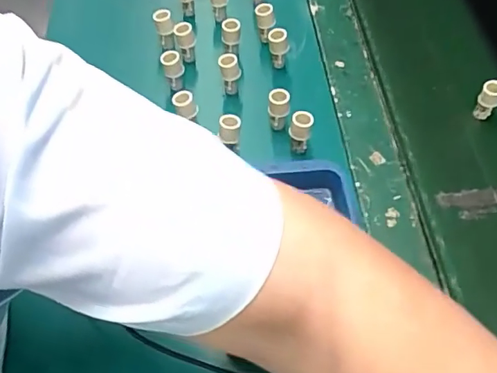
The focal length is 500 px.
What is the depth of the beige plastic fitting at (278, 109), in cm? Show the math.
Edge pixels: (279, 88), (277, 130)
True span ≈ 4.1 cm
Span in pixels = √((279 - 277)² + (130 - 88)²) = 42 px
Distance from the camera = focal length × true span / span in pixels = 500 × 4.1 / 42 = 48.8 cm
